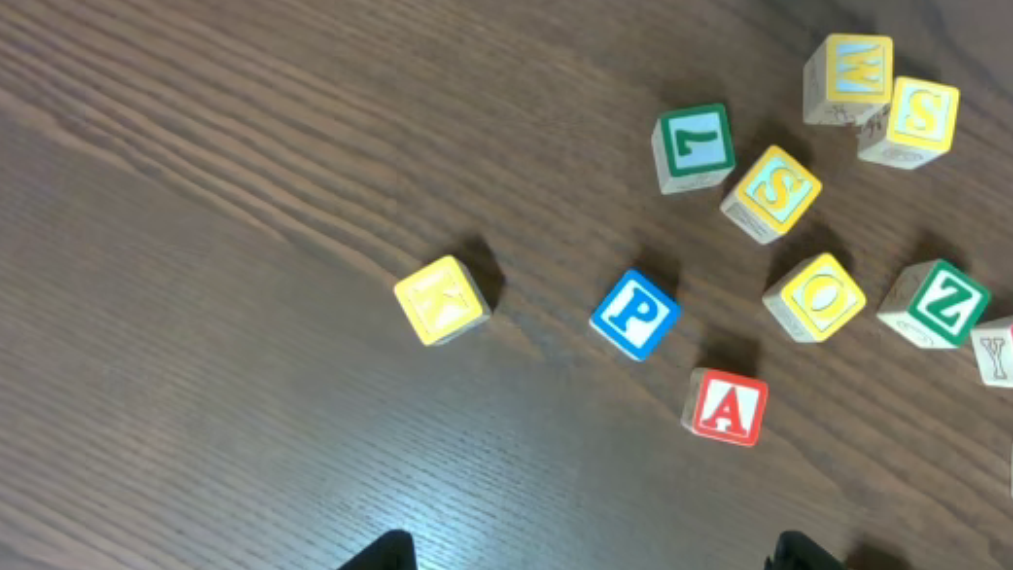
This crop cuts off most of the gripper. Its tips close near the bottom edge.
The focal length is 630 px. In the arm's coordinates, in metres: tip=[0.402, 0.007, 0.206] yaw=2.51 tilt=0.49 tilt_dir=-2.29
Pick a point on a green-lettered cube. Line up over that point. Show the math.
Green-lettered cube: pixel (693, 148)
Spot straight below the gripper: (566, 426)
Gap right in the image ≈ 0.054 m
Gap up in the image ≈ 0.126 m
Image right, in the arm's axes = (cos(yaw), sin(yaw)) = (cos(2.51), sin(2.51)) = (-0.807, 0.590)
Image up, in the arm's axes = (-sin(yaw), cos(yaw)) = (-0.590, -0.807)
Move = gap right × image right + gap up × image up = 0.054 × (-0.807, 0.590) + 0.126 × (-0.590, -0.807) = (-0.118, -0.070) m
New position = tip + move = (0.402, 0.007) + (-0.118, -0.070) = (0.284, -0.063) m
Distance to move = √((-0.118)² + (-0.070)²) = 0.137 m
Lined up before moving (within 0.02 m)? 0.137 ≥ 0.02, so no
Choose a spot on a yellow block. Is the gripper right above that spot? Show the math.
Yellow block: pixel (823, 296)
Spot straight below the gripper: (566, 426)
Gap right in the image ≈ 0.113 m
Gap up in the image ≈ 0.061 m
Image right, in the arm's axes = (cos(yaw), sin(yaw)) = (cos(2.51), sin(2.51)) = (-0.807, 0.590)
Image up, in the arm's axes = (-sin(yaw), cos(yaw)) = (-0.590, -0.807)
Move = gap right × image right + gap up × image up = 0.113 × (-0.807, 0.590) + 0.061 × (-0.590, -0.807) = (-0.127, 0.017) m
New position = tip + move = (0.402, 0.007) + (-0.127, 0.017) = (0.275, 0.024) m
Distance to move = √((-0.127)² + 0.017²) = 0.128 m
Lined up (within 0.02 m)? 0.128 ≥ 0.02, so no
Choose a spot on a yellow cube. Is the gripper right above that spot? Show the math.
Yellow cube: pixel (774, 191)
Spot straight below the gripper: (566, 426)
Gap right in the image ≈ 0.090 m
Gap up in the image ≈ 0.107 m
Image right, in the arm's axes = (cos(yaw), sin(yaw)) = (cos(2.51), sin(2.51)) = (-0.807, 0.590)
Image up, in the arm's axes = (-sin(yaw), cos(yaw)) = (-0.590, -0.807)
Move = gap right × image right + gap up × image up = 0.090 × (-0.807, 0.590) + 0.107 × (-0.590, -0.807) = (-0.136, -0.033) m
New position = tip + move = (0.402, 0.007) + (-0.136, -0.033) = (0.266, -0.026) m
Distance to move = √((-0.136)² + (-0.033)²) = 0.140 m
Lined up (within 0.02 m)? 0.140 ≥ 0.02, so no
